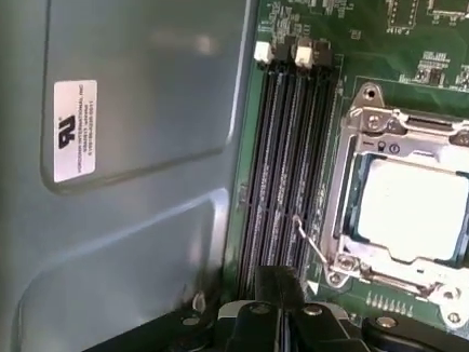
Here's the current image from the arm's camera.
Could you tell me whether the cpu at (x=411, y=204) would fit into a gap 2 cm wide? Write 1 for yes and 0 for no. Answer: 0
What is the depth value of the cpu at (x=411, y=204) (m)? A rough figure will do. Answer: 0.19 m.
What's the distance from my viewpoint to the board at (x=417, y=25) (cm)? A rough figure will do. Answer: Depth: 18 cm.
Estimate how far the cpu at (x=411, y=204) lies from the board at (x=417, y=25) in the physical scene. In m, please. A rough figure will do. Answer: Roughly 0.08 m in a straight line.
